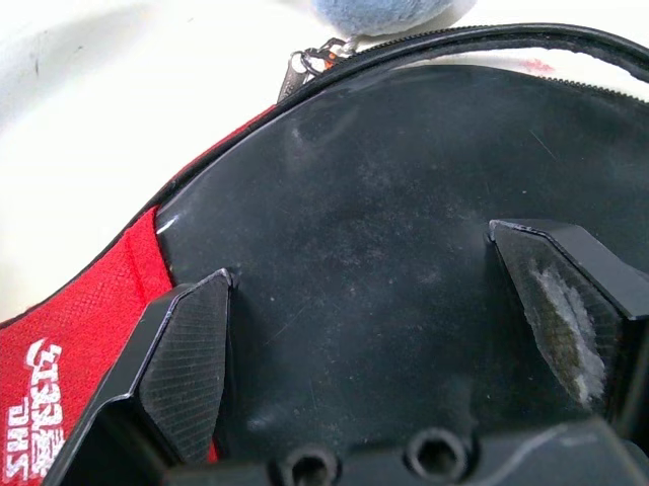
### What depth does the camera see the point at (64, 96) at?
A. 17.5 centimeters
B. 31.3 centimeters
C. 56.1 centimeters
A. 17.5 centimeters

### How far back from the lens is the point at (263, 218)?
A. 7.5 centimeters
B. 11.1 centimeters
B. 11.1 centimeters

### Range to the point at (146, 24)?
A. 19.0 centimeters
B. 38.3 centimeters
A. 19.0 centimeters

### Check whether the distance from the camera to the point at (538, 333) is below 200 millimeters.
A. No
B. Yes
B. Yes

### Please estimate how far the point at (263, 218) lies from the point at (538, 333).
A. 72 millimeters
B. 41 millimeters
A. 72 millimeters

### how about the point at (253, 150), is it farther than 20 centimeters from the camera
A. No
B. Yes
A. No

